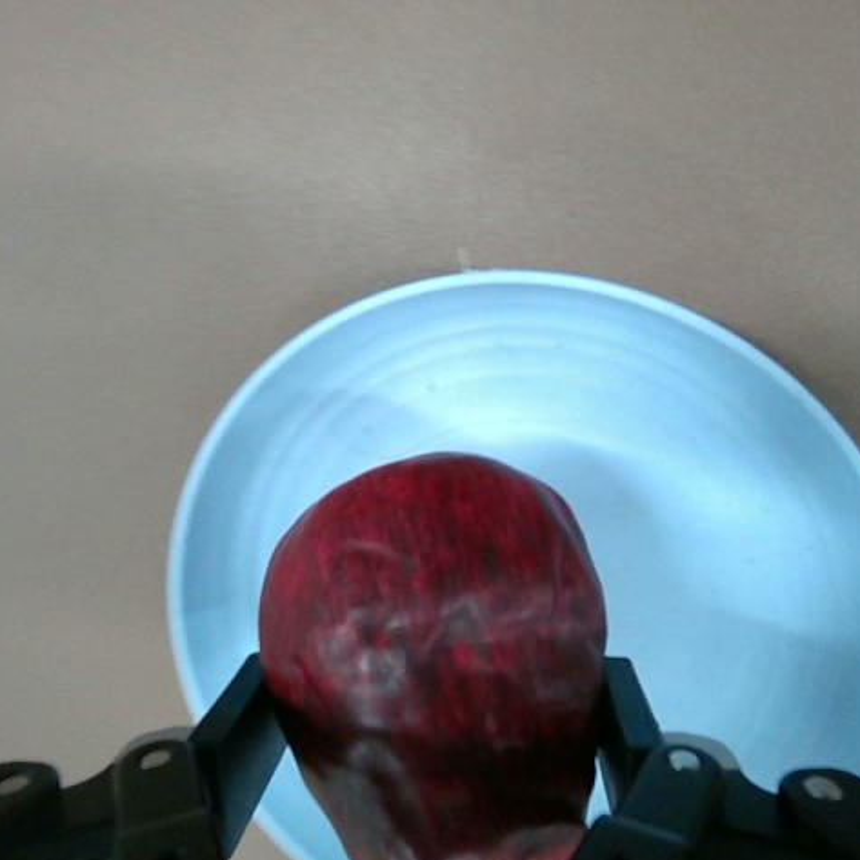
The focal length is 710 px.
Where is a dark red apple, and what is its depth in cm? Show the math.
Pixel: (435, 628)
Opposite edges: (262, 663), (602, 663)
Size in pixels = 602 − 262 = 340 px
True size ≈ 6.3 cm
Distance = focal length × true size ÷ size in pixels = 710 × 6.3 ÷ 340 = 13.2 cm
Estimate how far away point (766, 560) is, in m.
0.18
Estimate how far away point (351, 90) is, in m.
0.19
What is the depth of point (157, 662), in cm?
24.2
